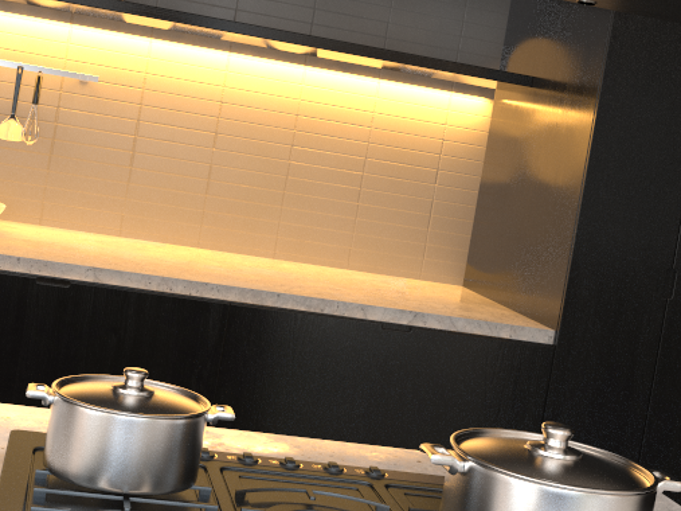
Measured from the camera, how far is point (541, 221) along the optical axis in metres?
4.22

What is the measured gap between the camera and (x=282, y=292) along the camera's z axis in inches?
149

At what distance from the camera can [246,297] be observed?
148 inches

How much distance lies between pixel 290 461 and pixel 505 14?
11.2 ft

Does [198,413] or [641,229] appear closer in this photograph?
[198,413]

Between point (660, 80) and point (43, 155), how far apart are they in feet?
7.48

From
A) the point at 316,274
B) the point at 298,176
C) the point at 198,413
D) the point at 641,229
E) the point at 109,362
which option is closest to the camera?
the point at 198,413

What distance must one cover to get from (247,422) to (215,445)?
195 centimetres

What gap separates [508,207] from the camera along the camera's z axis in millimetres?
4554

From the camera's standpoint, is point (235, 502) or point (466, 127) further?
point (466, 127)

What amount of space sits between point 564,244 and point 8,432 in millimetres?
2602

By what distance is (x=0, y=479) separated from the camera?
1500 mm

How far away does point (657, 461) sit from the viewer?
410 centimetres

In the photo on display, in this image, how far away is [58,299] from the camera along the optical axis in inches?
142

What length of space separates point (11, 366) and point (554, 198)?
189cm

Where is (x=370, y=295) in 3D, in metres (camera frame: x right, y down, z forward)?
(0.10, 0.13, 4.11)

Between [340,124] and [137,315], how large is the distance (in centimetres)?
144

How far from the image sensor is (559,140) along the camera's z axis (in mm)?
4161

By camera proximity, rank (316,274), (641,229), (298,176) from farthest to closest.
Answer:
1. (298,176)
2. (316,274)
3. (641,229)

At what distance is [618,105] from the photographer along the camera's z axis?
3911 mm

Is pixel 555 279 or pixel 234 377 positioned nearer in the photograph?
pixel 234 377

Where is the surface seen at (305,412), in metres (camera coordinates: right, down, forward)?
(-0.11, 0.49, 3.81)

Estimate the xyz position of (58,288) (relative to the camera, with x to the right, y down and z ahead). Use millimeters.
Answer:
(-853, 99, 3602)
